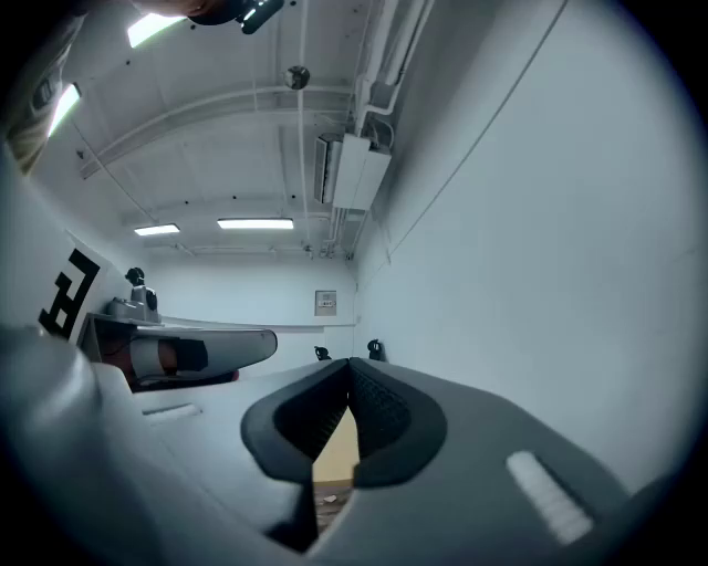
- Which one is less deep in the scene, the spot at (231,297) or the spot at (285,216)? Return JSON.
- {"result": "spot at (285,216)"}
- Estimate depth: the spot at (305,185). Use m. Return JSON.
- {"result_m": 2.22}
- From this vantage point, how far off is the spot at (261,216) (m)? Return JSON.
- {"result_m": 2.56}
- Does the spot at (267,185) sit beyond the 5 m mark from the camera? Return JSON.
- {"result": false}
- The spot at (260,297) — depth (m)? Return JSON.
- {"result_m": 3.18}
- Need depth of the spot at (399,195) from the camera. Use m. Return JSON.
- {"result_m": 1.68}
